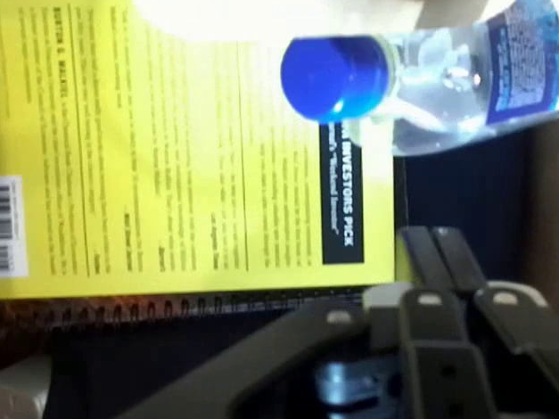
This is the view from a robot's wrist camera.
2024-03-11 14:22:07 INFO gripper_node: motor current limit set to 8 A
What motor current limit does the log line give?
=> The log gives a motor current limit of 8 A.
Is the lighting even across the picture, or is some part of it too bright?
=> The lighting is uneven, with a washed-out bright area along the top.
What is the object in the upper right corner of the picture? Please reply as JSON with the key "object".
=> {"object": "plastic bottle"}
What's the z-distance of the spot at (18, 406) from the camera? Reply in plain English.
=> It's about 34.3 cm away.
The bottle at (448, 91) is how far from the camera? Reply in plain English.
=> It's about 21.6 cm away.
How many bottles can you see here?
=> There is one bottle.
